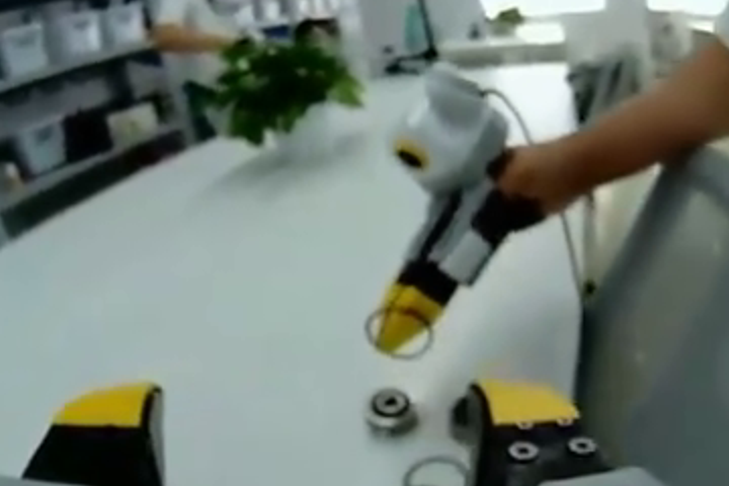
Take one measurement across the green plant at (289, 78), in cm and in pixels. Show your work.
Physical size ≈ 29.5 cm
Edge pixels: (214, 107), (339, 59)
Apparent size = sqrt((339 - 214)^2 + (107 - 59)^2) = 134 px
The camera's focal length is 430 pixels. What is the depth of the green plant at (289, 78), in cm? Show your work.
Depth = focal length * physical size / apparent size = 430 * 29.5 / 134 = 94.7 cm
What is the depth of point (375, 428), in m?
0.286
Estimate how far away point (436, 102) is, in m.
0.275
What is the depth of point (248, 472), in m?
0.276
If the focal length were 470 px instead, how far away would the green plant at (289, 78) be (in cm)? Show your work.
Depth = focal length * physical size / apparent size = 470 * 29.5 / 134 = 103.5 cm
